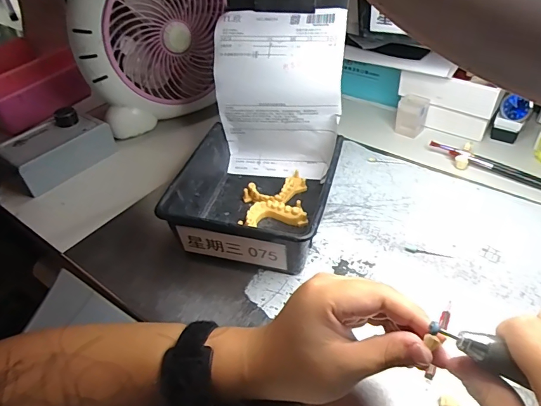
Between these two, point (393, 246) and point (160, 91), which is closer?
point (393, 246)

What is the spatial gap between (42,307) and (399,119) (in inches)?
20.22

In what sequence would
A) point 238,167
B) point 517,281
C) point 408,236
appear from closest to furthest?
point 517,281, point 408,236, point 238,167

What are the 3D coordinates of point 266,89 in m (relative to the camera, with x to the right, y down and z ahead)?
(-0.004, -0.132, 0.478)

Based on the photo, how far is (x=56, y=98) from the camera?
0.734 m

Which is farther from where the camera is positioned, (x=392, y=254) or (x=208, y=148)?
(x=208, y=148)

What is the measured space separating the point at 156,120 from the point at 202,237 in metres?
0.298

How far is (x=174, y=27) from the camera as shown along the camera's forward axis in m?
0.572

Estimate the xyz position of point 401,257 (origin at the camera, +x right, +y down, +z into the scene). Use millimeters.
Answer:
(138, 57, 427)

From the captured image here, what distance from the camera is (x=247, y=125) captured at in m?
0.514

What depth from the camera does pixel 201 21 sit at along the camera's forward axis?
2.065ft

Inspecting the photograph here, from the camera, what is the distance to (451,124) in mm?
582

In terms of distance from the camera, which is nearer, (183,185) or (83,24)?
(183,185)

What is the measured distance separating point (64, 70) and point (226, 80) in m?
0.381

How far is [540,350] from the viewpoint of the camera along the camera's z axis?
212 mm

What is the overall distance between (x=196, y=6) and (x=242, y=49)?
0.634 ft

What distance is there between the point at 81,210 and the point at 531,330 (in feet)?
1.807

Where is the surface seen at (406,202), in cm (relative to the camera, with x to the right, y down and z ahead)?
(16.4, 0.0, 49.0)

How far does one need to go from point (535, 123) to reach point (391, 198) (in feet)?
0.958

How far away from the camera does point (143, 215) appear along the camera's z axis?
519 millimetres

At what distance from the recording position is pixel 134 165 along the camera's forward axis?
627mm

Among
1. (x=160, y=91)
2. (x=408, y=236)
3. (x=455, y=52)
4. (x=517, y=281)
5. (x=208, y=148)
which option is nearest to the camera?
(x=455, y=52)

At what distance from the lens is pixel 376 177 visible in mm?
529
